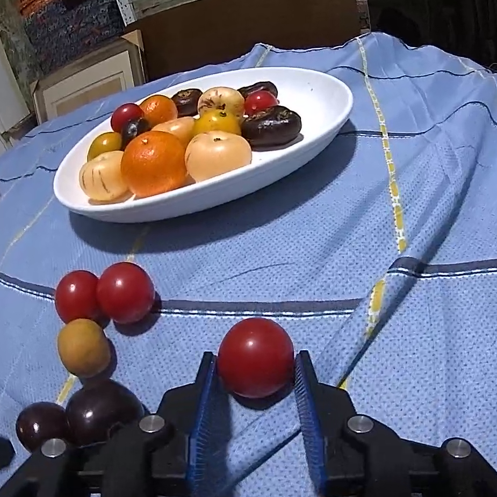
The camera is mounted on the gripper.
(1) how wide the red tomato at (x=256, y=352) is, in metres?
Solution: 0.027 metres
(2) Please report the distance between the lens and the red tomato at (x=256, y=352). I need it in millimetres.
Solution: 108 millimetres
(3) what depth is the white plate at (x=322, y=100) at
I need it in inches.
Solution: 10.0 inches
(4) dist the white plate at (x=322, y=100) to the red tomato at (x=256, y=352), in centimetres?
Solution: 23.9 centimetres
